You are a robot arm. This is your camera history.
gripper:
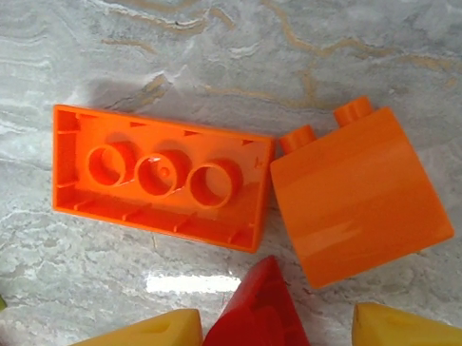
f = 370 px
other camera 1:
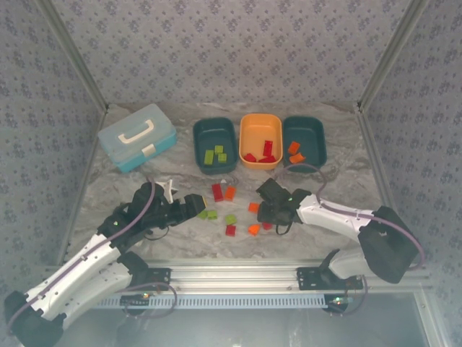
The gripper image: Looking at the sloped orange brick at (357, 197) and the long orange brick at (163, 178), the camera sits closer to the sloped orange brick.
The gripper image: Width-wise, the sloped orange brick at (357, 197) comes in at 31mm.
